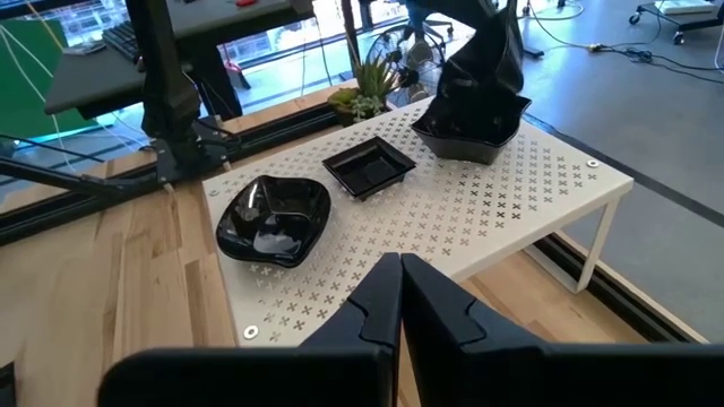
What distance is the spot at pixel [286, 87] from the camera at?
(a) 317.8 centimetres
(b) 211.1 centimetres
(a)

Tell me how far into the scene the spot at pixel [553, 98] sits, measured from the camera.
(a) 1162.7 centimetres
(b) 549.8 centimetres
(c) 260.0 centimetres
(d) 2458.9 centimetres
(c)

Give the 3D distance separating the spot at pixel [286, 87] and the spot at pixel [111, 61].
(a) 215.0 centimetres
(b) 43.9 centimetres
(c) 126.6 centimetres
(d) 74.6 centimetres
(a)

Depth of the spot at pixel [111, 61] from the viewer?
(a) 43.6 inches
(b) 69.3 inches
(a)

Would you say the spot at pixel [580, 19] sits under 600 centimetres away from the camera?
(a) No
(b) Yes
(b)

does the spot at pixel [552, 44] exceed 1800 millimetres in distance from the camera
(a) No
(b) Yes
(b)

